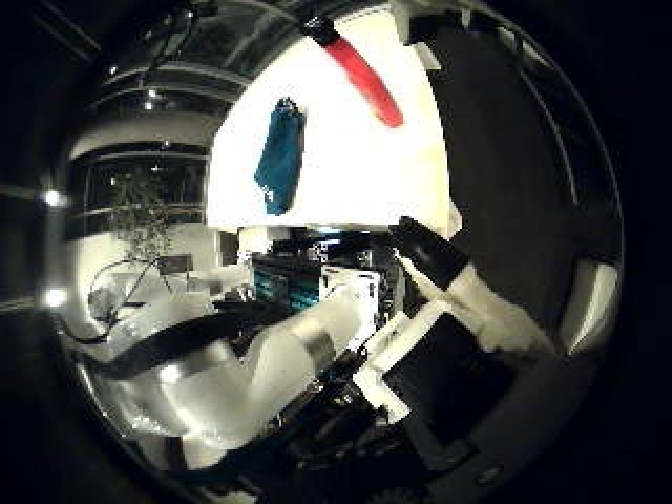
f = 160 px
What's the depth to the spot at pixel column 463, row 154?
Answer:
0.648 m
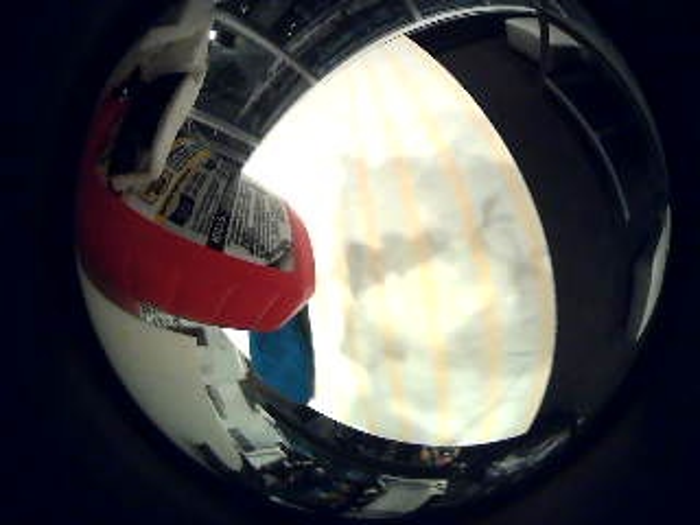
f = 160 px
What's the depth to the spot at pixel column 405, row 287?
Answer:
0.197 m
